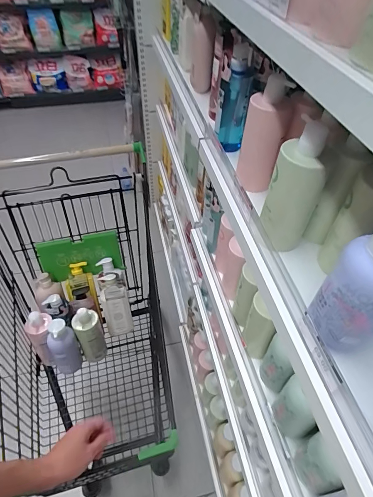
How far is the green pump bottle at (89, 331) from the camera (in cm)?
101.4
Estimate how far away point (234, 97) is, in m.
0.69
